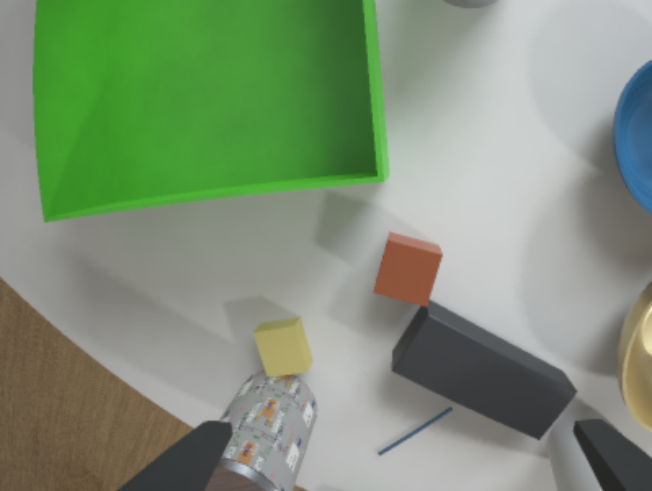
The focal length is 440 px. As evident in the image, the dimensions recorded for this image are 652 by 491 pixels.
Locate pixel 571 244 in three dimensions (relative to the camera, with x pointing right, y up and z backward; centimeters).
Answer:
(17.7, 0.0, -28.2)

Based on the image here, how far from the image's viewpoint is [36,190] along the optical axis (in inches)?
13.93

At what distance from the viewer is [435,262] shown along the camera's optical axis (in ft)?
0.89

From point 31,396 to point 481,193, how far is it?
181.5 cm

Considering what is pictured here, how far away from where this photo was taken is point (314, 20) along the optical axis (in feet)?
0.92

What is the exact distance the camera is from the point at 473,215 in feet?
0.95

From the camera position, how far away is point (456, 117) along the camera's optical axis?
0.28m

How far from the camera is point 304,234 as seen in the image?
0.32 meters

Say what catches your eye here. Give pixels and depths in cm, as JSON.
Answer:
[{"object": "cup", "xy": [580, 488], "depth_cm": 22.6}, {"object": "block", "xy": [407, 269], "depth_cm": 27.6}, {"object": "can", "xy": [260, 454], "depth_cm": 24.0}]

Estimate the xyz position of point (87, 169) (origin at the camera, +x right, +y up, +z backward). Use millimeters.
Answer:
(-184, 56, -299)

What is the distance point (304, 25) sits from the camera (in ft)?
0.93

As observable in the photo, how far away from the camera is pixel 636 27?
23.9 centimetres
